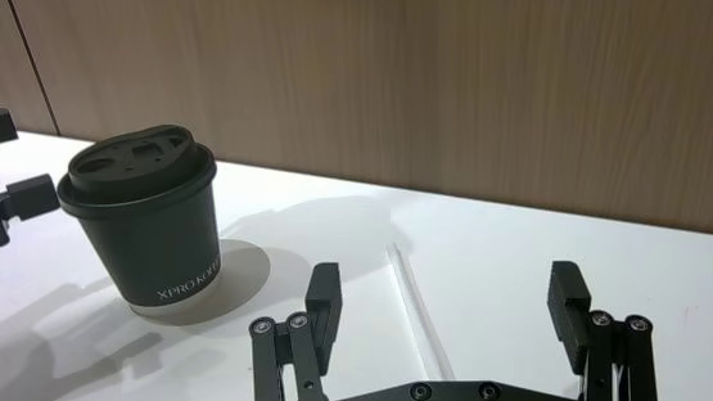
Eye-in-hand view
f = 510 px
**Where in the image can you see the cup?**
column 147, row 224

